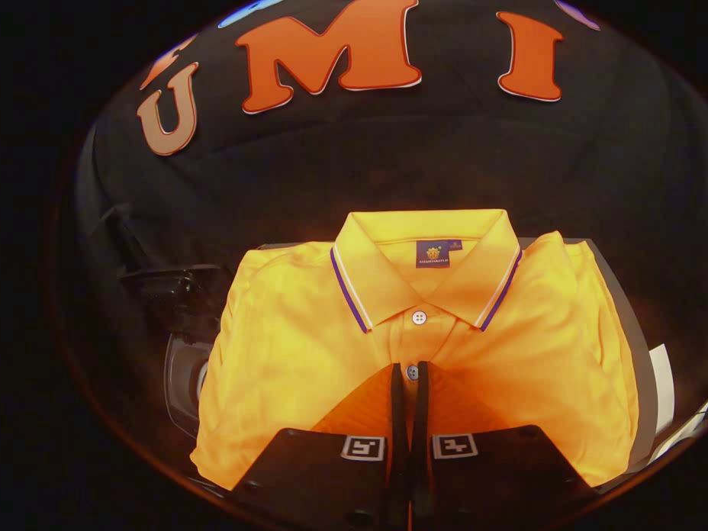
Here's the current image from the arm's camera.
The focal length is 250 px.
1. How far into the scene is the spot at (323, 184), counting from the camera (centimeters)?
Approximately 58.7 cm.
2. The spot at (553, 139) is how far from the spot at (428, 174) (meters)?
Roughly 0.358 m in a straight line.
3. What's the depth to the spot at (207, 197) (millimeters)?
It's roughly 640 mm from the lens.
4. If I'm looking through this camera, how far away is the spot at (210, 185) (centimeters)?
Roughly 59.9 cm.
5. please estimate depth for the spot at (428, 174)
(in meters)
It's about 0.534 m away.
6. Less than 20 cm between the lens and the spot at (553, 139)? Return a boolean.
False
